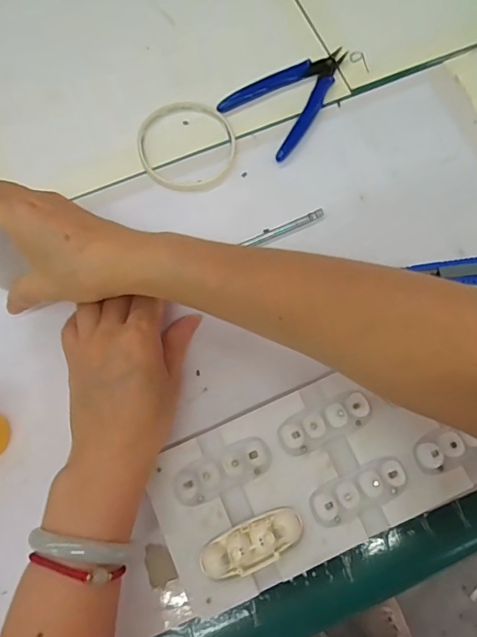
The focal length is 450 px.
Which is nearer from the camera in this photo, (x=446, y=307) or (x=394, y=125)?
(x=446, y=307)

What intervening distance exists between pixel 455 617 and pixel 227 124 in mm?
1137

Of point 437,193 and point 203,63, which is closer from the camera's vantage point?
point 437,193

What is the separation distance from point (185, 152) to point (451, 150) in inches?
8.65

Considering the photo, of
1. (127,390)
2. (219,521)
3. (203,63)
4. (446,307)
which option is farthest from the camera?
(203,63)

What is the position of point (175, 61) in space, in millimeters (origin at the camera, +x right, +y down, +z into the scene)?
(-57, -234, 415)

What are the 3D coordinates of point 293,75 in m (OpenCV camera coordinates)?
(0.048, -0.212, 0.397)

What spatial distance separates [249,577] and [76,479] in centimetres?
12.1

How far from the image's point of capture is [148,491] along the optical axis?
0.291 meters

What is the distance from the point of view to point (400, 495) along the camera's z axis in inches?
11.29

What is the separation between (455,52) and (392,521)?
38.9 centimetres

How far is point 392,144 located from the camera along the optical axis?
1.245 ft

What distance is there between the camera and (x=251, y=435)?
29.7cm

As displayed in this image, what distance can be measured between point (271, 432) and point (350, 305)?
0.401 ft

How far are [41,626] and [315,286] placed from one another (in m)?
0.205

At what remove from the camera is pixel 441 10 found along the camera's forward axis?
16.36 inches

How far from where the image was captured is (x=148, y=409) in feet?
0.858

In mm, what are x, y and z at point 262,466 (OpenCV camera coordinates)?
(15, 94, 288)

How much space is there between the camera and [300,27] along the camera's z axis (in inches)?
16.35

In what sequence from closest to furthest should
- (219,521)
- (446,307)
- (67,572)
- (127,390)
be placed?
1. (446,307)
2. (67,572)
3. (127,390)
4. (219,521)

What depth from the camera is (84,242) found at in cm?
26.1

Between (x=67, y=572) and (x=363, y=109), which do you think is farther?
(x=363, y=109)

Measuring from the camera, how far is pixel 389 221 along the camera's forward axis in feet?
1.176
